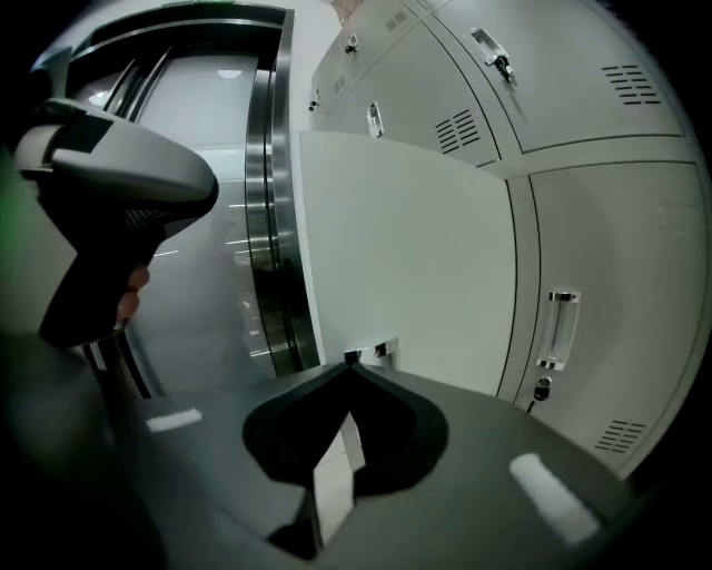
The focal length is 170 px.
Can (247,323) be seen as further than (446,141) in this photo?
Yes

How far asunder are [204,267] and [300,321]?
1.593 ft

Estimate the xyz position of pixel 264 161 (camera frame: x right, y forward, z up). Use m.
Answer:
(-0.452, 0.667, 0.598)

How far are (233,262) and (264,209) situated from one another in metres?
0.278

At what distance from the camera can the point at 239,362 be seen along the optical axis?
649mm

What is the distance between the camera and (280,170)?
530mm

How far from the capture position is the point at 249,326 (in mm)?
679

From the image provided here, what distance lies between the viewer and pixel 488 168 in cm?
16.7

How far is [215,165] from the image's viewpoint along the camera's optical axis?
21.57 inches

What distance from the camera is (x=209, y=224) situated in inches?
22.43

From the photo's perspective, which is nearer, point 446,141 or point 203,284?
point 446,141

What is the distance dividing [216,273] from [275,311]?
1.024ft

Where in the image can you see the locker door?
[411, 256]

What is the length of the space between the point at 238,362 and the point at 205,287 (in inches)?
14.52

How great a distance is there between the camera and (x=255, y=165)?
25.57 inches

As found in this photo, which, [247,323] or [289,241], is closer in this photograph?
[289,241]

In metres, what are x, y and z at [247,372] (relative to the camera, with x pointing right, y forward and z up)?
(-0.513, 0.664, -0.428)

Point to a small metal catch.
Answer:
(383, 351)

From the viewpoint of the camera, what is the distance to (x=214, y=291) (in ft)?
1.952
